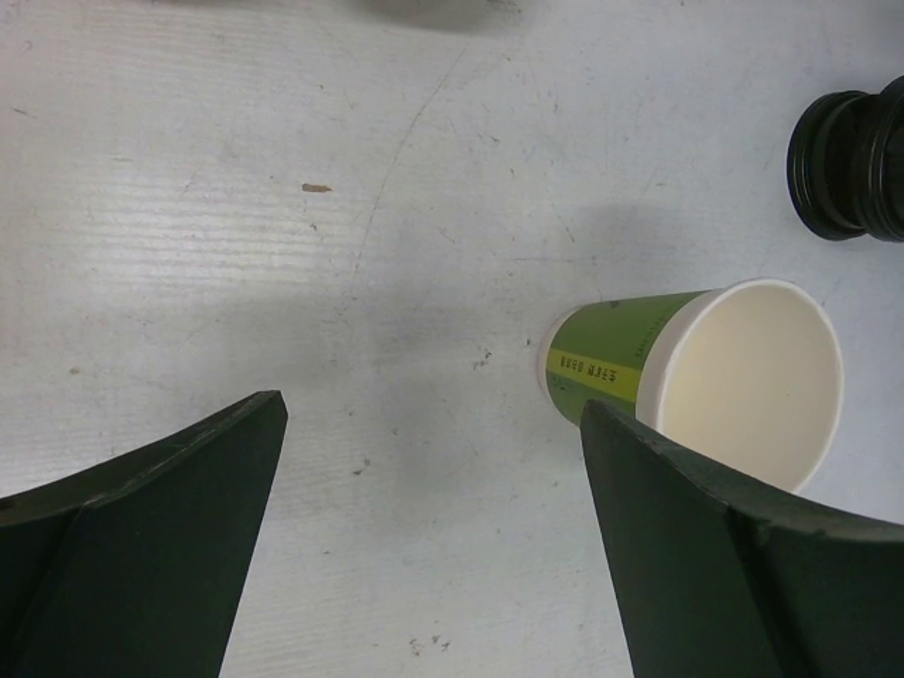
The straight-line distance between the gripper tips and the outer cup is 0.152m.
